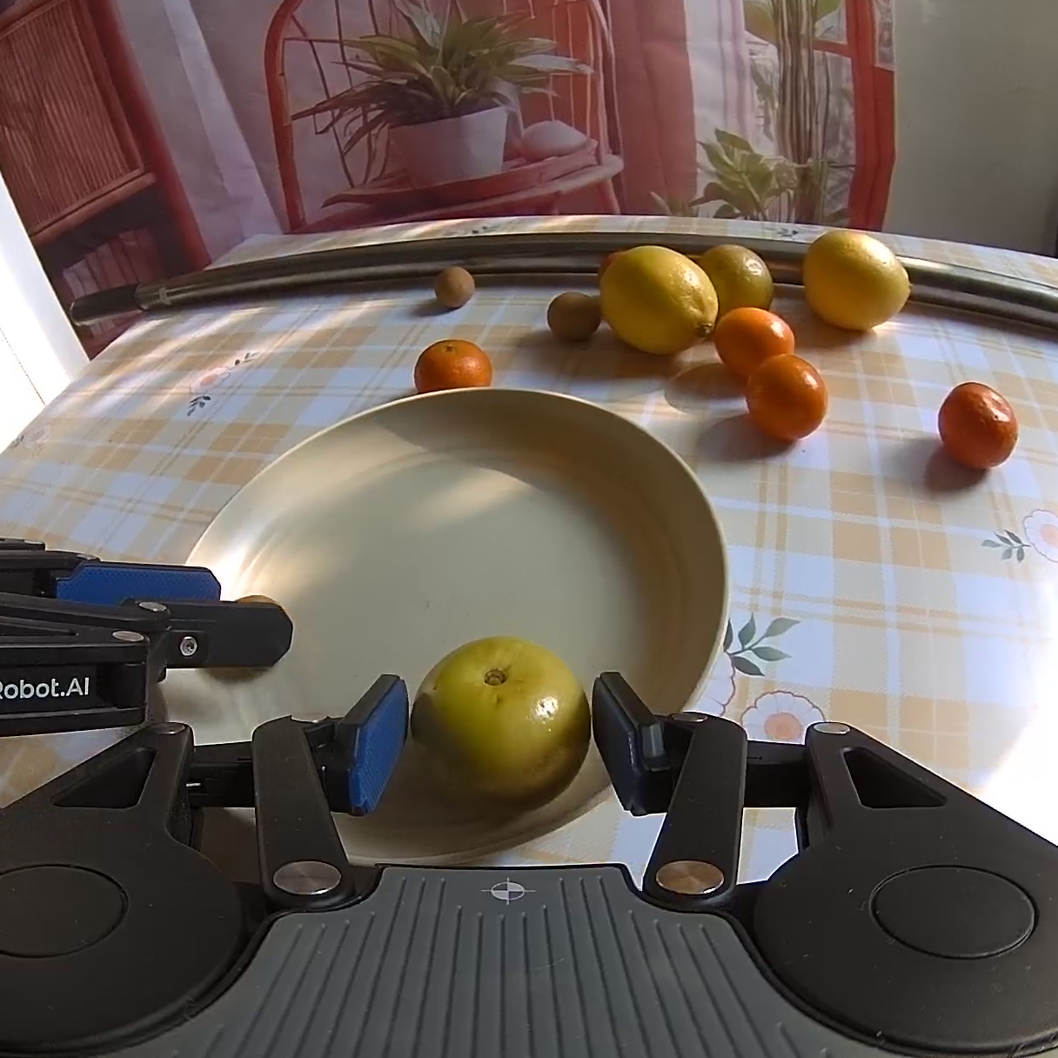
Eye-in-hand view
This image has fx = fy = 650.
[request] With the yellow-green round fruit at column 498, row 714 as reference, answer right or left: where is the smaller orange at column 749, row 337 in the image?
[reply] right
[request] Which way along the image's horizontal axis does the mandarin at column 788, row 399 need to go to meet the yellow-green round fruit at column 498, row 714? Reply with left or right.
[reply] left
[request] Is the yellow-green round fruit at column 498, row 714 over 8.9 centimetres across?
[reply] no
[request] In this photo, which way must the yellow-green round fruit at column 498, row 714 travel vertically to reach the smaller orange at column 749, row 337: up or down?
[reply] up
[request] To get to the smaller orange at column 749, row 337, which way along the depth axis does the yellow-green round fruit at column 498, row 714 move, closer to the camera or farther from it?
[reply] farther
